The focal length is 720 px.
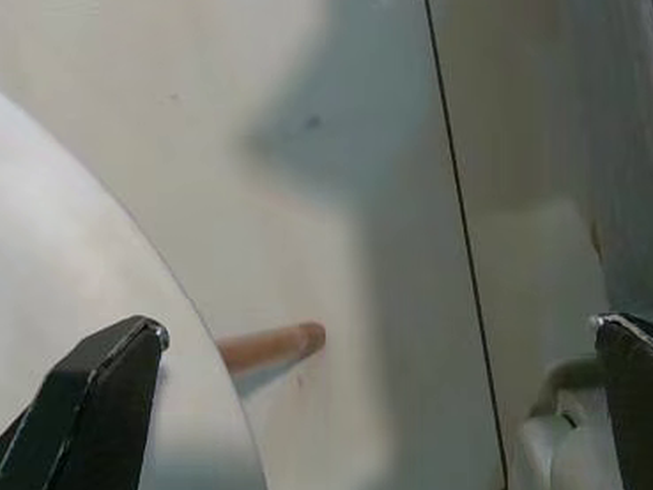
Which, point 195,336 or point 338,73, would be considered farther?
point 338,73

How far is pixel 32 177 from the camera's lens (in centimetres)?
13.5

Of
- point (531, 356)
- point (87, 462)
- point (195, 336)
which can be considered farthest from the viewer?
point (531, 356)

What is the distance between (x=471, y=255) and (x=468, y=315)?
4.6 centimetres

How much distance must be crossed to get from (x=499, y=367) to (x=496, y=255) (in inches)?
3.29

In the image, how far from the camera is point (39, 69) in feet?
1.929

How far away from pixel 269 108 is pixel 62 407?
0.503 metres

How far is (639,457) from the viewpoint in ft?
0.322

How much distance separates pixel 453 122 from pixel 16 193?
1.518ft

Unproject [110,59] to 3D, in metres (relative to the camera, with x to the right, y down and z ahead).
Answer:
(-0.173, -0.148, 0.583)

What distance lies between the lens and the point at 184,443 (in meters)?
0.124

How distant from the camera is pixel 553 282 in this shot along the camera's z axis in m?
0.539

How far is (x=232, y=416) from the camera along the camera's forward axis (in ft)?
0.415

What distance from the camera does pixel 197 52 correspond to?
1.893 feet

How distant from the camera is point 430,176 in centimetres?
55.6

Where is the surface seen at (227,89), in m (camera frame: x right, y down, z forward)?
(-0.078, -0.122, 0.573)

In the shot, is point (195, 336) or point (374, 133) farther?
point (374, 133)

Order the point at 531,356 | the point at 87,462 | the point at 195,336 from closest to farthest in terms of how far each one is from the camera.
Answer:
the point at 87,462
the point at 195,336
the point at 531,356

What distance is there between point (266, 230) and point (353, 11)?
7.28 inches

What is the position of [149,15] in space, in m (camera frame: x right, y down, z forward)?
(-0.141, -0.183, 0.583)

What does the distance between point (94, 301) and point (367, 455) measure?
0.432m

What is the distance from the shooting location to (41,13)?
59.2cm

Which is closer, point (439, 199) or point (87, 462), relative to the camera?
point (87, 462)
